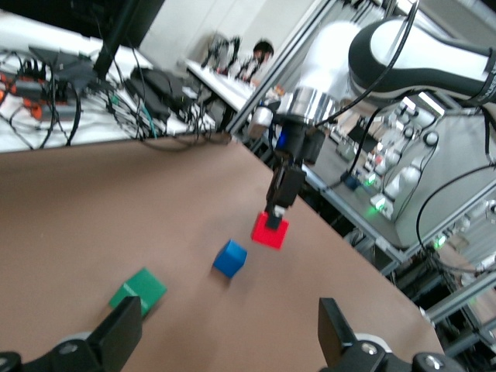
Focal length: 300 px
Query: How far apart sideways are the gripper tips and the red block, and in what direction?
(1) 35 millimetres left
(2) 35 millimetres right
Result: 2
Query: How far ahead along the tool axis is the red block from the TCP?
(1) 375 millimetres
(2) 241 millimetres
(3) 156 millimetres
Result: 1
